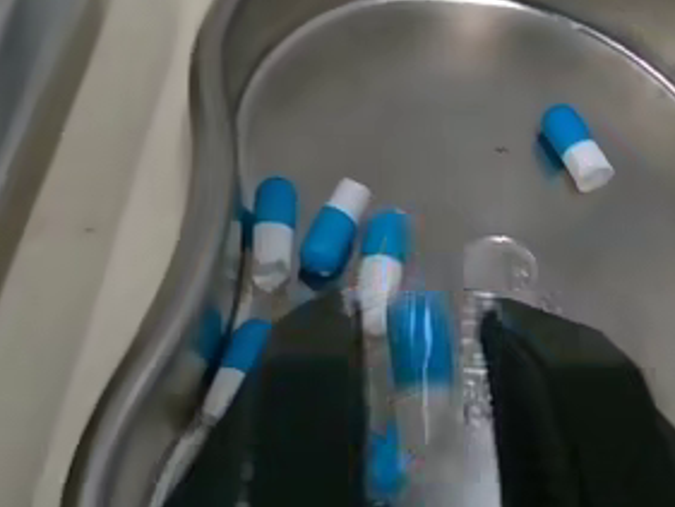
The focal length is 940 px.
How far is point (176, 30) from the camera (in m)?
0.20
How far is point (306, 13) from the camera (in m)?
0.19
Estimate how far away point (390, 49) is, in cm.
19.5
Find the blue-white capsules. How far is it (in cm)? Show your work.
Pixel: (568, 147)
Endpoints: (550, 110), (601, 186)
Size in pixels = sqrt((601 - 550)^2 + (186 - 110)^2) = 92 px
True size: about 1.8 cm
Depth = focal length * true size / size in pixels = 940 * 1.8 / 92 = 18.4 cm
